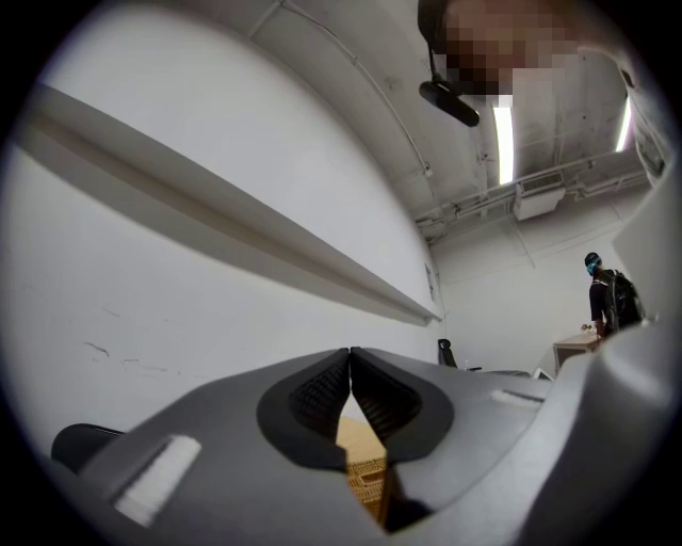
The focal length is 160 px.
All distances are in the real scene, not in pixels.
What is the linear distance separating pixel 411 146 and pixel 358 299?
1.732 metres

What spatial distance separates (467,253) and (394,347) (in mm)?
2599

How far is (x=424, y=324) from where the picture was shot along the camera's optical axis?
2.008 m

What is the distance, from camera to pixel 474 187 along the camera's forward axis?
78.67 inches

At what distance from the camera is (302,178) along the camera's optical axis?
589 mm

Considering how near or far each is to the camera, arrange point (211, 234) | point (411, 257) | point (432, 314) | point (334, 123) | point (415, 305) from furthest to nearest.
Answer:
point (432, 314), point (411, 257), point (415, 305), point (334, 123), point (211, 234)

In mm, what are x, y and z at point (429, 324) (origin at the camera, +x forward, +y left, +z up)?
(2084, -1238, -771)

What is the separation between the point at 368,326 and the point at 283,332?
584 mm

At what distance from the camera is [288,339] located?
549mm

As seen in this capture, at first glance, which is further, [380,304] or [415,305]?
[415,305]

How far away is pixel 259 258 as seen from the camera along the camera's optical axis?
549mm

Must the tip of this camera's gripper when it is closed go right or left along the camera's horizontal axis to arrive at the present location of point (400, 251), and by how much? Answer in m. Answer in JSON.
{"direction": "right", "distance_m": 0.486}

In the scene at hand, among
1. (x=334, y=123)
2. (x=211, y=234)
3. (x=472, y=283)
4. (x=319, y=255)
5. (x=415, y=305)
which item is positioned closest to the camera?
(x=211, y=234)

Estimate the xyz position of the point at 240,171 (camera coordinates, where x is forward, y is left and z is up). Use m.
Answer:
(0.376, 0.303, 0.294)

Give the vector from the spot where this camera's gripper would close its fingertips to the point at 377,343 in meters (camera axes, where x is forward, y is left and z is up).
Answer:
(0.899, -0.219, -0.435)

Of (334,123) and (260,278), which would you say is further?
(334,123)

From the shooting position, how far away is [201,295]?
368 mm

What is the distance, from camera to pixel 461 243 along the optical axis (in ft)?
8.969

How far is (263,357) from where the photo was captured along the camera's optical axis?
1.500 feet

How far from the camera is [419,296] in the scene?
148.5 centimetres

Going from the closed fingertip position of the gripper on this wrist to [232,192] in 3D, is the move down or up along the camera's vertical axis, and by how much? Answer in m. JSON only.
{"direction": "up", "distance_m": 0.279}

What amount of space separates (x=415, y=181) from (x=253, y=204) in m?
2.205

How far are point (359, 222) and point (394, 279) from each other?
18.07 inches

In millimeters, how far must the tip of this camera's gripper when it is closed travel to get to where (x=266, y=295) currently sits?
512

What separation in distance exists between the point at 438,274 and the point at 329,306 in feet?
9.338

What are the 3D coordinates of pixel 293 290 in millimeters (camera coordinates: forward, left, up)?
(631, 204, -79)

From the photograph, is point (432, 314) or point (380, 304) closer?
point (380, 304)
